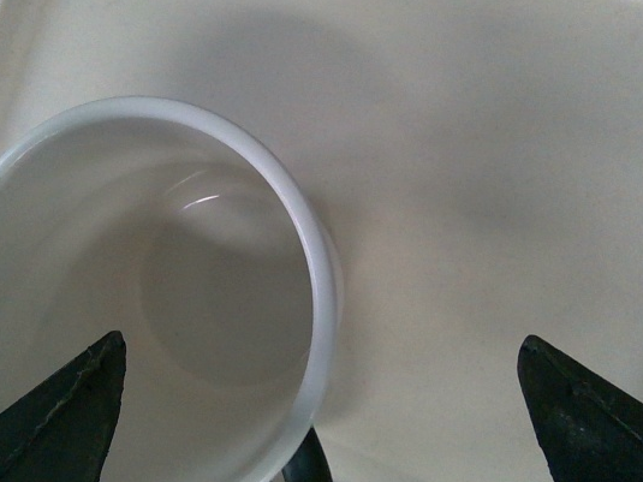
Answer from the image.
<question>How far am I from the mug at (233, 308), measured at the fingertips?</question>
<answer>3.6 inches</answer>
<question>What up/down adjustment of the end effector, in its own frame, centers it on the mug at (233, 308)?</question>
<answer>down by 1.9 inches</answer>
